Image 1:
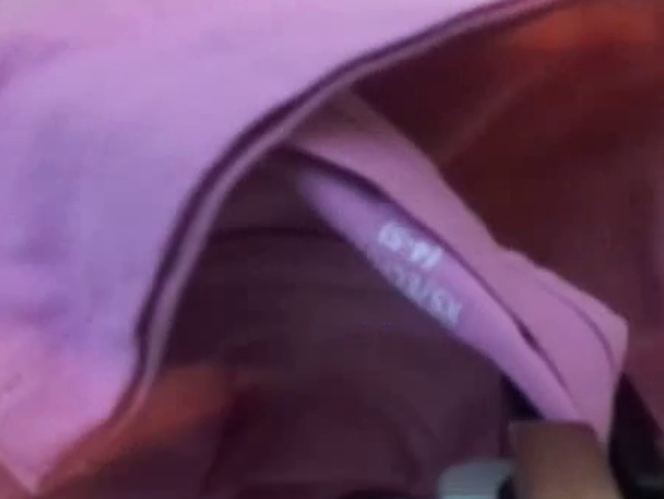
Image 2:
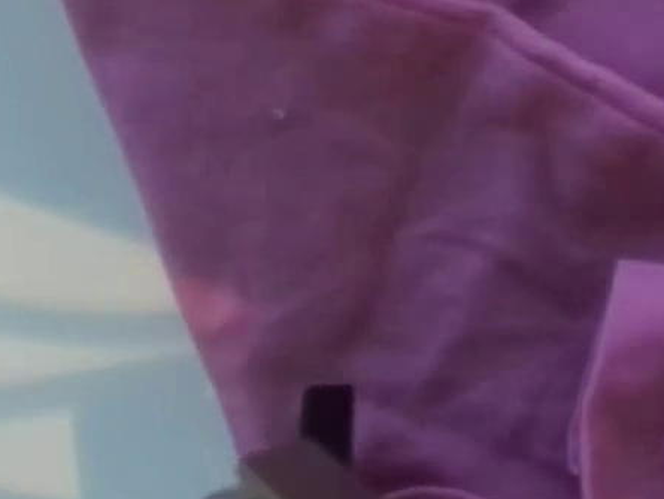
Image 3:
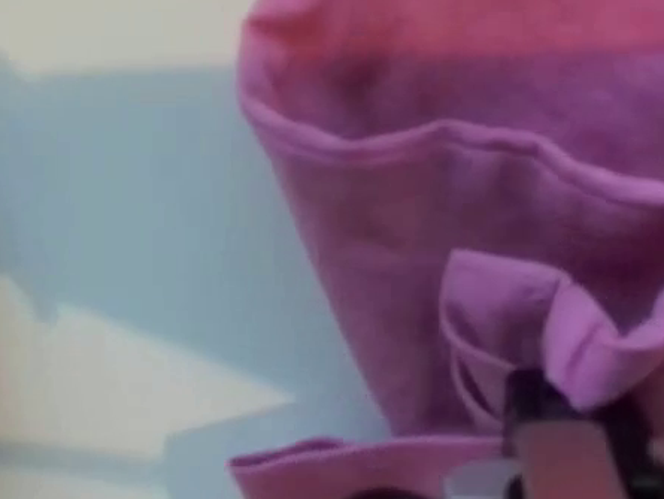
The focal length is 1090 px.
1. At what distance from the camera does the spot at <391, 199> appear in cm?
17.3 cm
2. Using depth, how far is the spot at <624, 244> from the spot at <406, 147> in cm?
3.6 cm
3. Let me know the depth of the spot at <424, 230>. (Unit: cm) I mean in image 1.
13.7 cm
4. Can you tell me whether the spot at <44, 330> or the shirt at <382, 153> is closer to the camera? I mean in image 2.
the shirt at <382, 153>
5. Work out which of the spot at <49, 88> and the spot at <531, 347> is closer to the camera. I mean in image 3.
the spot at <531, 347>
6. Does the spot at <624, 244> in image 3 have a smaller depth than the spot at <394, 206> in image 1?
no
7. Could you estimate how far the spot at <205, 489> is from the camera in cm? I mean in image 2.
19.6 cm
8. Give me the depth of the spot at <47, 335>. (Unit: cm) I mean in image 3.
22.4 cm
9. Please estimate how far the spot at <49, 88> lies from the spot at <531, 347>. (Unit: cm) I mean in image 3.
10.1 cm
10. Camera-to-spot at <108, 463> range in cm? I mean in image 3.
23.0 cm
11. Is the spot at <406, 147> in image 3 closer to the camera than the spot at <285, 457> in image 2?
no
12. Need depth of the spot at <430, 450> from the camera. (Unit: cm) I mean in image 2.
17.4 cm
